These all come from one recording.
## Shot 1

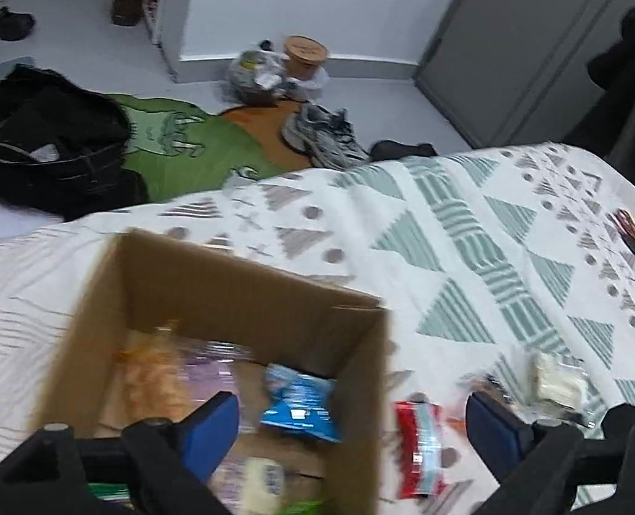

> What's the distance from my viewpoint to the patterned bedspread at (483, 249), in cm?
41.9 centimetres
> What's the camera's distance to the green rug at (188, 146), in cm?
103.1 centimetres
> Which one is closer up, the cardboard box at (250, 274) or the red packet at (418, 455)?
the cardboard box
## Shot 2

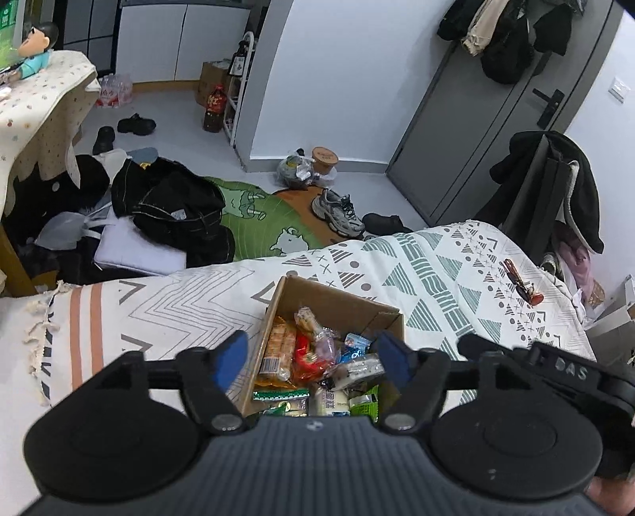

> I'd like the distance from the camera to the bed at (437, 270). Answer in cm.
54.7 centimetres
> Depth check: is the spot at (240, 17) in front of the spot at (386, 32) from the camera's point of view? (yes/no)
no
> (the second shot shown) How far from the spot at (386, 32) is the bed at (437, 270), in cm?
112.3 centimetres
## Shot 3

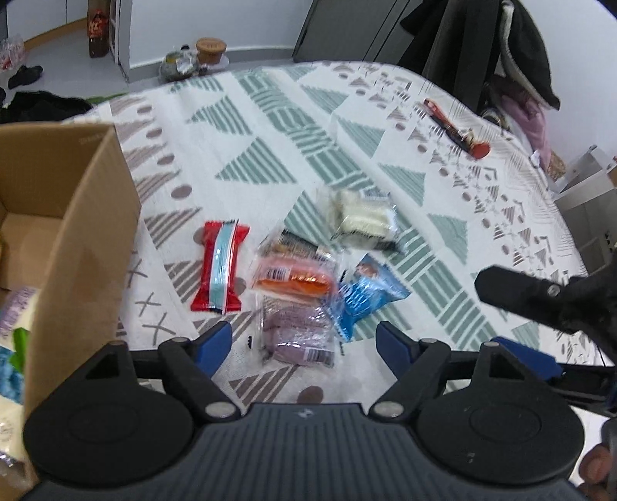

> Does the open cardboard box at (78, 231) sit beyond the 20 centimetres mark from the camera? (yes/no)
no
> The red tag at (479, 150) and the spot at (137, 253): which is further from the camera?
the red tag at (479, 150)
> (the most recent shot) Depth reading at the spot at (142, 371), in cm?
8.2 centimetres
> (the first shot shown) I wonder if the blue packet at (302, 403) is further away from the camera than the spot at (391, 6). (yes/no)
no
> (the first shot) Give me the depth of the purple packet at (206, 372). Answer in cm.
25.0 centimetres
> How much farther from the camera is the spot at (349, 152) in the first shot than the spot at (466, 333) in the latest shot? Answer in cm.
82.7 centimetres
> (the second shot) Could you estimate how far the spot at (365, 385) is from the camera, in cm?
29.8 centimetres
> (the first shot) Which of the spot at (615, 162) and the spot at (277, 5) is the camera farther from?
the spot at (277, 5)
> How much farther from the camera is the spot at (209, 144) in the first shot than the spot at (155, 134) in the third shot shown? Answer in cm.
81.6 centimetres
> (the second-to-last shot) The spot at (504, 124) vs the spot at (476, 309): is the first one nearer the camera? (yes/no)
no
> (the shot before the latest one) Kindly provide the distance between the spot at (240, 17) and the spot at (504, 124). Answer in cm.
185.7 centimetres
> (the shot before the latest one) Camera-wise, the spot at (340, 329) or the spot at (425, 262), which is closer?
the spot at (340, 329)
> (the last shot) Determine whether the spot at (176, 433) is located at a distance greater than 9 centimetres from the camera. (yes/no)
no
